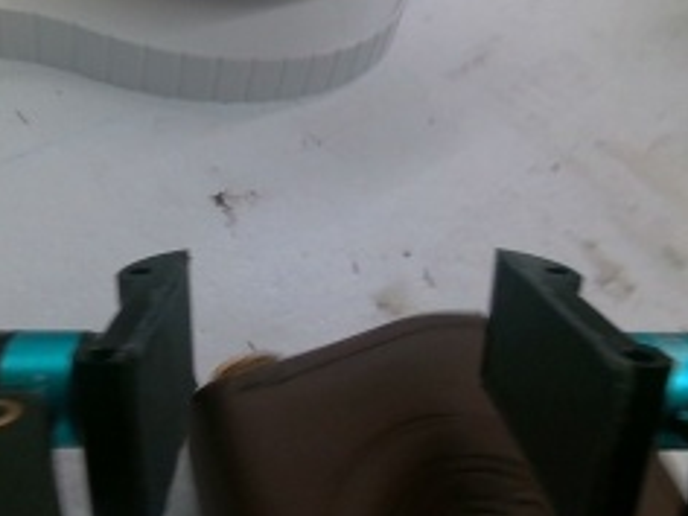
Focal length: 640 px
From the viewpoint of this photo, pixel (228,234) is 161 mm away.
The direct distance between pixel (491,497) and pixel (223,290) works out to 76 mm.
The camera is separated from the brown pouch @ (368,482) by 104 mm.
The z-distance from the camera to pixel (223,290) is 150 mm.
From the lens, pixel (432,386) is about 129 mm away.
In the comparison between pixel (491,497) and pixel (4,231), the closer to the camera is pixel (491,497).
